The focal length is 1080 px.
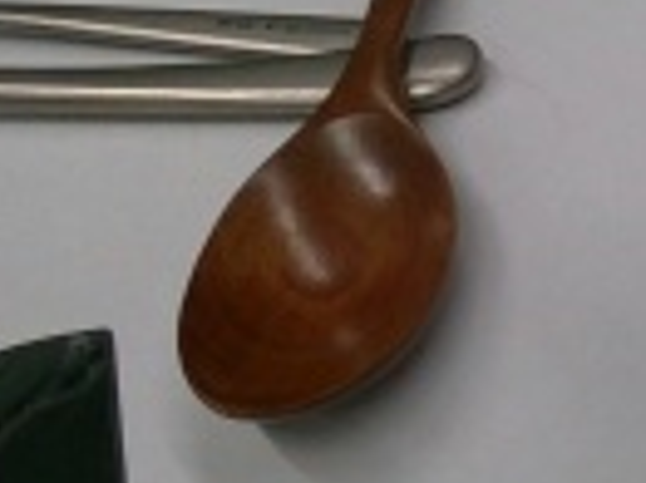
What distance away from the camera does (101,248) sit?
0.201m

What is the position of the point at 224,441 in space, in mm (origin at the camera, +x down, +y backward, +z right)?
(30, -164, -14)

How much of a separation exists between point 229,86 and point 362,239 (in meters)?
0.060

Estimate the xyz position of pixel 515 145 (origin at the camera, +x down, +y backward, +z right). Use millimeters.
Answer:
(-17, -191, 35)

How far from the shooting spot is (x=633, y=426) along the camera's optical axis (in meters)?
0.145

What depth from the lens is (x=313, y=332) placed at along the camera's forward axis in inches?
6.32

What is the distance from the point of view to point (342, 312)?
0.531ft

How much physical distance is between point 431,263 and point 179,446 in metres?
0.046

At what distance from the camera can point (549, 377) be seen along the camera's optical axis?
6.09 inches

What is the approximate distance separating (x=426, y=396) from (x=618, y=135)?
6.2 cm

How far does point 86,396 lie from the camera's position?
83mm

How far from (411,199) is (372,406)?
3.4 cm

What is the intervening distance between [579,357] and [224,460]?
5.4 centimetres

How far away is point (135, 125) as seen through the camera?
8.83 inches

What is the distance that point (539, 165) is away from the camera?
0.186 metres

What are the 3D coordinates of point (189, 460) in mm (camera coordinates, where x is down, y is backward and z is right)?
(33, -163, -19)

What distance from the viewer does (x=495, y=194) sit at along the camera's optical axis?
184 millimetres
